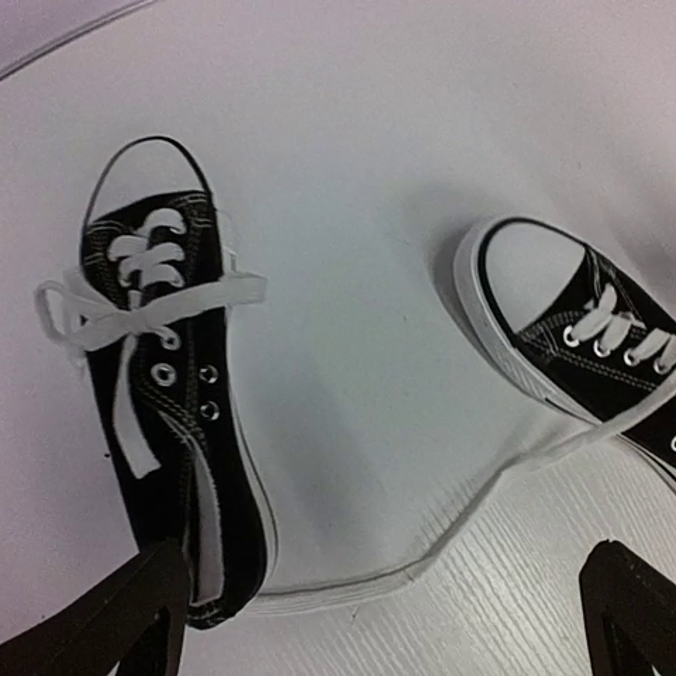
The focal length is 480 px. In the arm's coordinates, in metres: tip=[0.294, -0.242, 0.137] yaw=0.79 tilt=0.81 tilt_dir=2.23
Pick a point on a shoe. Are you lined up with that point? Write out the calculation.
Shoe: pixel (151, 295)
Going straight down, the gripper lands at: (356, 531)
Gap right in the image ≈ -0.093 m
Gap up in the image ≈ 0.094 m
Image right, in the arm's axes = (cos(yaw), sin(yaw)) = (cos(0.79), sin(0.79)) = (0.704, 0.710)
Image up, in the arm's axes = (-sin(yaw), cos(yaw)) = (-0.710, 0.704)
Move = gap right * image right + gap up * image up = -0.093 * (0.704, 0.710) + 0.094 * (-0.710, 0.704) = (-0.132, 0.000) m
Target = tip + move = (0.294, -0.242) + (-0.132, 0.000) = (0.162, -0.242) m
Distance to move = sqrt((-0.132)^2 + 0.000^2) = 0.132 m
Lined up (within 0.02 m)? 0.132 >= 0.02, so no
